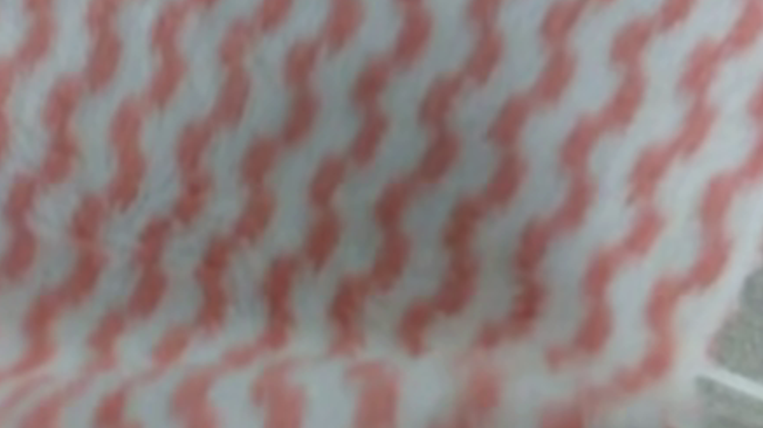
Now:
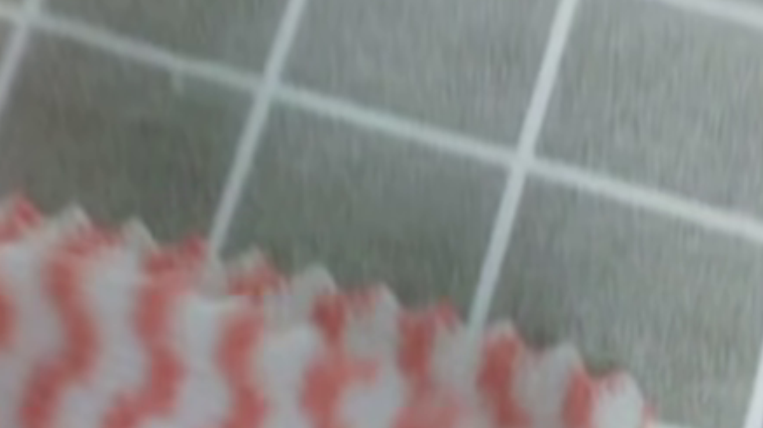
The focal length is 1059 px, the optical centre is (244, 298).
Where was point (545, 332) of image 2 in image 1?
out of view
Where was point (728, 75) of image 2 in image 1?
out of view
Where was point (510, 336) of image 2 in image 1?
out of view
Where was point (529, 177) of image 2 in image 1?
out of view
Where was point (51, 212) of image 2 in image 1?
out of view
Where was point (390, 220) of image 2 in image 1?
out of view
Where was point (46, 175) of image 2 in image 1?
out of view
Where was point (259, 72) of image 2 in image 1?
out of view
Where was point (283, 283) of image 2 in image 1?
out of view
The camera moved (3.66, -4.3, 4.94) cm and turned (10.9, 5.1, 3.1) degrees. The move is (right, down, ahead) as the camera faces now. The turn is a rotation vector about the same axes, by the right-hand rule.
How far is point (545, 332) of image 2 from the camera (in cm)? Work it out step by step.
Same point in image 1: out of view, so can't triangulate
Estimated depth ≈ 19.6 cm
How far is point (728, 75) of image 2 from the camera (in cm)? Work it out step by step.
Same point in image 1: out of view, so can't triangulate
Estimated depth ≈ 20.5 cm
